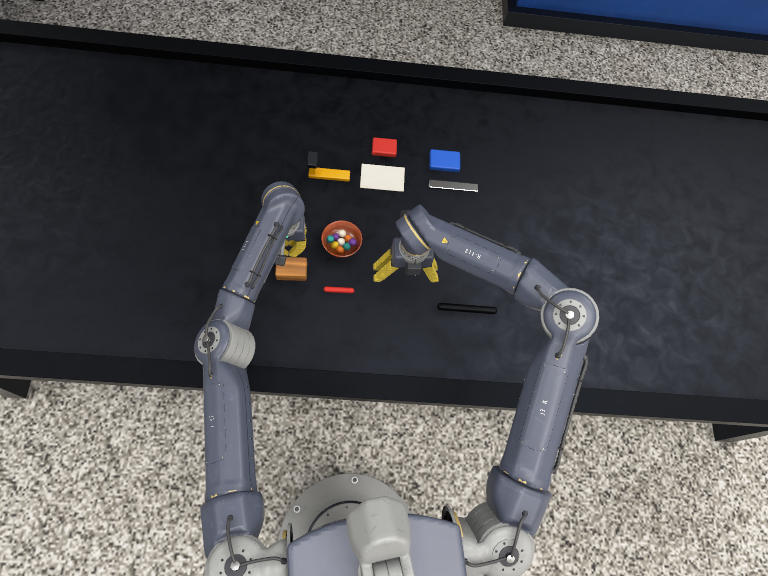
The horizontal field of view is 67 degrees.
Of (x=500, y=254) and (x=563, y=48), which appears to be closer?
(x=500, y=254)

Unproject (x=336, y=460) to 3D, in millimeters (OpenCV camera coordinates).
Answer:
(-193, 701, 2337)

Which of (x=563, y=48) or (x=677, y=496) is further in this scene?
(x=563, y=48)

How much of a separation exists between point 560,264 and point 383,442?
1.076m

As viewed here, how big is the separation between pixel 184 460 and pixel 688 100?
2321 millimetres

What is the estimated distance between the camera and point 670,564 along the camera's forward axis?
7.579ft

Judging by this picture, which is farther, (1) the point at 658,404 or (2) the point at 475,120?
(2) the point at 475,120

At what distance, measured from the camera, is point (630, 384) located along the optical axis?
1668 millimetres

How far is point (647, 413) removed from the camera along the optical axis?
5.246ft

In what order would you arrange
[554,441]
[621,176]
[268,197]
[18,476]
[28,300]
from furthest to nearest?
[18,476] > [621,176] > [28,300] > [268,197] > [554,441]

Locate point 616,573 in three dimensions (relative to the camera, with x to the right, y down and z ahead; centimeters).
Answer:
(92.1, 113.0, 227.8)

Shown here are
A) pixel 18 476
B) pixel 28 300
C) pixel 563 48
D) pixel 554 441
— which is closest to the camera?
pixel 554 441

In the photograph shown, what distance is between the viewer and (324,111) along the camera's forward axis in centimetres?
192.5

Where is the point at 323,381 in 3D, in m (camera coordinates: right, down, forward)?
(-0.163, 0.251, 1.546)

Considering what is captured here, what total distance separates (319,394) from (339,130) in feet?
2.905

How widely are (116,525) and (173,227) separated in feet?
4.043

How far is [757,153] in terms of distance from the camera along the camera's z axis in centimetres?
203.4

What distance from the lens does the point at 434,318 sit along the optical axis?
168.7 centimetres

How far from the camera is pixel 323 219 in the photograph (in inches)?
69.82

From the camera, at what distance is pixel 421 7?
3.310m

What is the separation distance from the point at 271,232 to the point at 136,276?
606 millimetres

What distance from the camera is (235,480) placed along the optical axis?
106.8 cm

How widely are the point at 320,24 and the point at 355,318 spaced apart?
2.192 m
